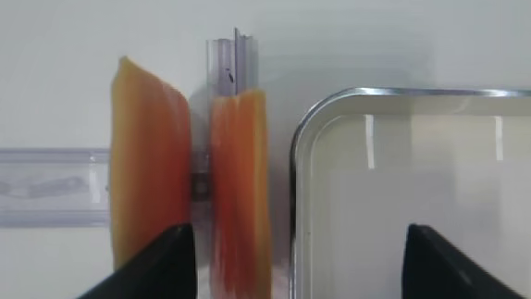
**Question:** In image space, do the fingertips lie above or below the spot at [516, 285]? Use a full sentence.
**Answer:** In the image, the fingertips are above the spot at [516, 285].

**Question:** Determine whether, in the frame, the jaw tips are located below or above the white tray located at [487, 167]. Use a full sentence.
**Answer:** In the frame, the jaw tips are below the white tray located at [487, 167].

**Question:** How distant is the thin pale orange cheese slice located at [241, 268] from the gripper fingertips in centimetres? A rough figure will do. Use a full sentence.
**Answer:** The distance from the fingertips to the thin pale orange cheese slice located at [241, 268] is 2cm.

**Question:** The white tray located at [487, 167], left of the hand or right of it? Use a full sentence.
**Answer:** With the gripper as reference, the white tray located at [487, 167] sits to the right.

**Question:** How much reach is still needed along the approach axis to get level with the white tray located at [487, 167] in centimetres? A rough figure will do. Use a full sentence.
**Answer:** Moving straight along its axis, the tool tip reaches the level of the white tray located at [487, 167] after 9cm.

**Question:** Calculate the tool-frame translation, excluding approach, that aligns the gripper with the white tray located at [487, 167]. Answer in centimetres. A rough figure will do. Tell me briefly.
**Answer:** Move the gripper 9cm right and 2cm down.

